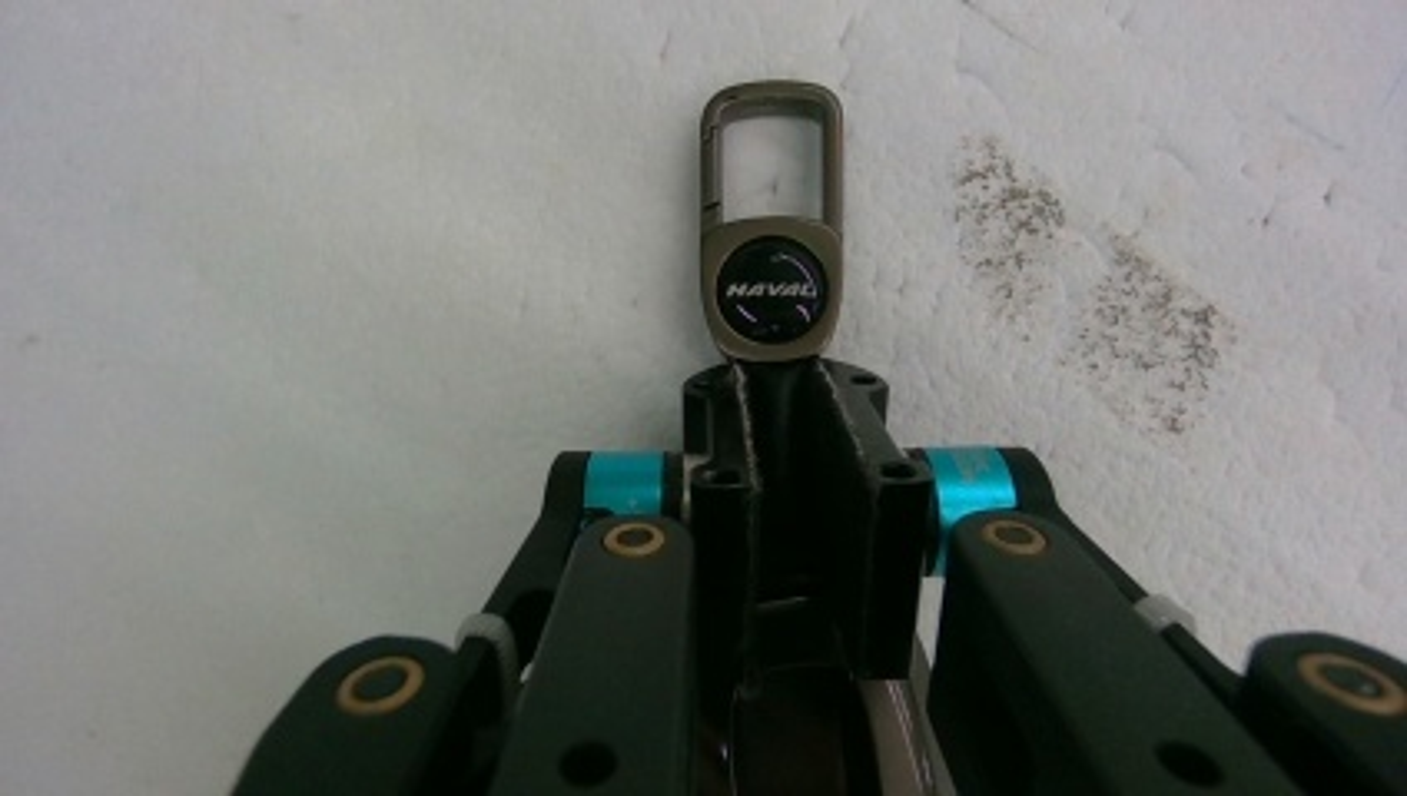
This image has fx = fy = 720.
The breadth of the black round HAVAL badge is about 1.3 cm.
